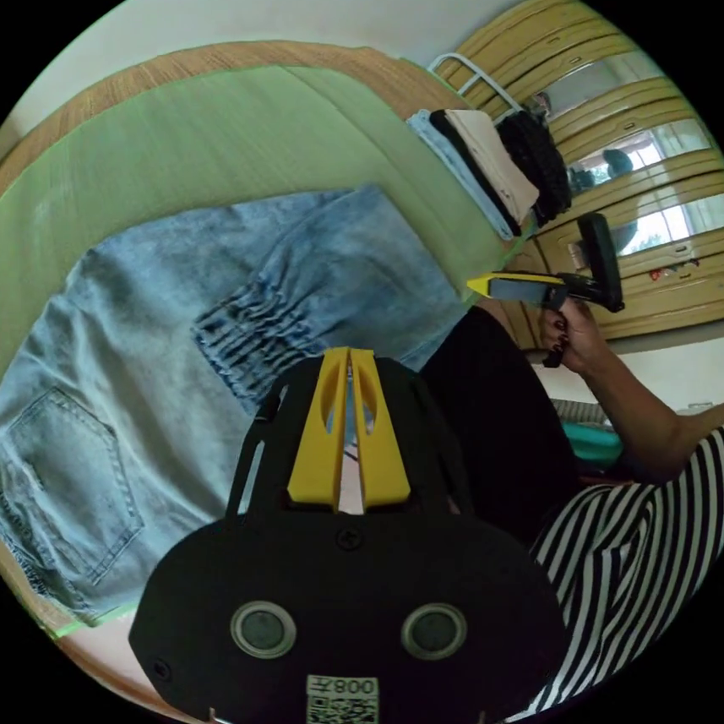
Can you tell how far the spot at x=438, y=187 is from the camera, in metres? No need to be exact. Maybe 0.49 metres.
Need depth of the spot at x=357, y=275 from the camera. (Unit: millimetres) It's roughly 329 millimetres from the lens.
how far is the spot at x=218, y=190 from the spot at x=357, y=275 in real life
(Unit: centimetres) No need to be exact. Straight line: 26 centimetres.
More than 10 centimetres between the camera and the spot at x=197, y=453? yes
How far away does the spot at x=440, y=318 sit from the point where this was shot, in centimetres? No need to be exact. 39 centimetres.
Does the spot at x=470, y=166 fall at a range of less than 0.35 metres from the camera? no
